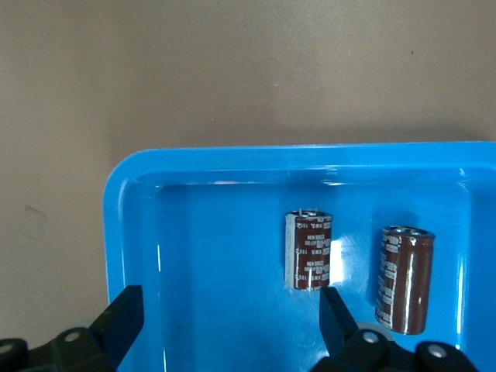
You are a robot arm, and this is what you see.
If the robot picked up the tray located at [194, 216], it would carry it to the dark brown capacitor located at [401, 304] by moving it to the right in the frame.
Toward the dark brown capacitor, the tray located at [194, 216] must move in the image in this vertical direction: down.
